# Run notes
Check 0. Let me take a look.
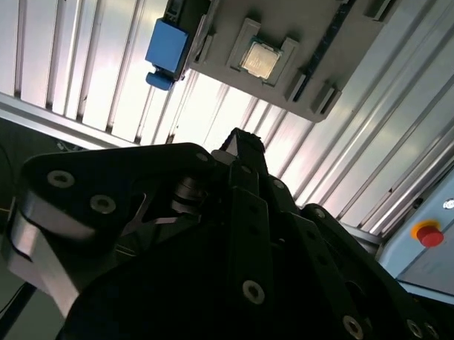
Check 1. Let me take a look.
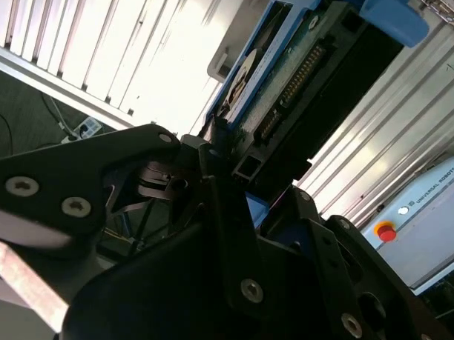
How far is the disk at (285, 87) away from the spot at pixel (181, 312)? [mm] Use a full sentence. Taking depth into account, the disk at (285, 87) and the spot at pixel (181, 312) are 79 mm apart.
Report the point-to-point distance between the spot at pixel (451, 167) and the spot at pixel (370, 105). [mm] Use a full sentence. A string stretched from the spot at pixel (451, 167) to the spot at pixel (370, 105) would measure 169 mm.
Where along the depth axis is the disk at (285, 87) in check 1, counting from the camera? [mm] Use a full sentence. Along the camera's viewing axis, the disk at (285, 87) in check 1 is 104 mm out.
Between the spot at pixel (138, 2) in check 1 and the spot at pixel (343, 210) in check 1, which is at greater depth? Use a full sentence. For the spot at pixel (138, 2) in check 1 versus the spot at pixel (343, 210) in check 1, the deeper object is the spot at pixel (343, 210) in check 1.
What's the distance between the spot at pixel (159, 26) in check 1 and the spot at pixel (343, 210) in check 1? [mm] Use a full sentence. The actual distance between the spot at pixel (159, 26) in check 1 and the spot at pixel (343, 210) in check 1 is close to 461 mm.
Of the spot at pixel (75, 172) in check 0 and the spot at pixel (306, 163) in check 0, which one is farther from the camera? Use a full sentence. For the spot at pixel (306, 163) in check 0 versus the spot at pixel (75, 172) in check 0, the deeper object is the spot at pixel (306, 163) in check 0.
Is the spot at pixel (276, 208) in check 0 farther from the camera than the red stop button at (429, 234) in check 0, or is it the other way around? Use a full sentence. From the camera's viewpoint, the farther of the spot at pixel (276, 208) in check 0 and the red stop button at (429, 234) in check 0 is the red stop button at (429, 234) in check 0.
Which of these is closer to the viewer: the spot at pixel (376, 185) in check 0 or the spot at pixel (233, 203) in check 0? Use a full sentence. The spot at pixel (376, 185) in check 0 and the spot at pixel (233, 203) in check 0 differ in depth, and the closer of them is the spot at pixel (233, 203) in check 0.
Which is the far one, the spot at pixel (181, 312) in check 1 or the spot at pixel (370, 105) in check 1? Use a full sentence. Out of the spot at pixel (181, 312) in check 1 and the spot at pixel (370, 105) in check 1, the one further from the camera is the spot at pixel (370, 105) in check 1.
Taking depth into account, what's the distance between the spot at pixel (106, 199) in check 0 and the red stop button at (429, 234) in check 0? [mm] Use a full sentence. As the crow flies, the spot at pixel (106, 199) in check 0 to the red stop button at (429, 234) in check 0 is 447 mm.
